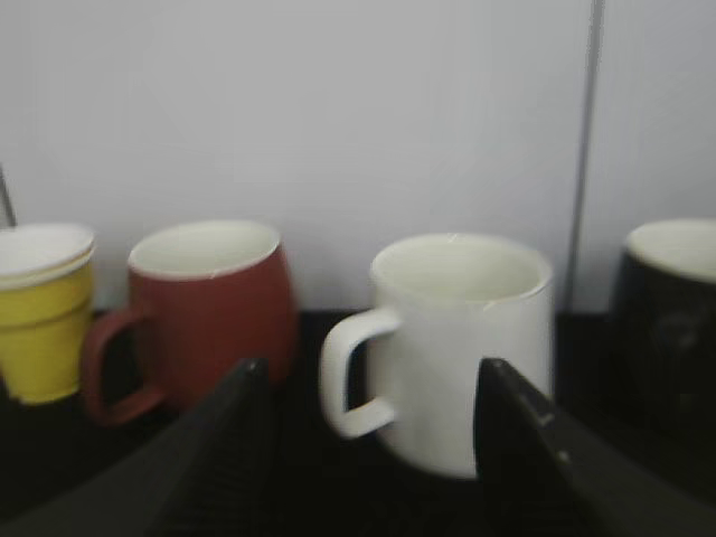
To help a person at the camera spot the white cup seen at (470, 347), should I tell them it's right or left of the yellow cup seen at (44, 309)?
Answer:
right
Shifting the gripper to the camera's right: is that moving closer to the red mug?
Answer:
no
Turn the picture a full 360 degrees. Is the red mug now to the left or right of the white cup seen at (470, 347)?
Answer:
left
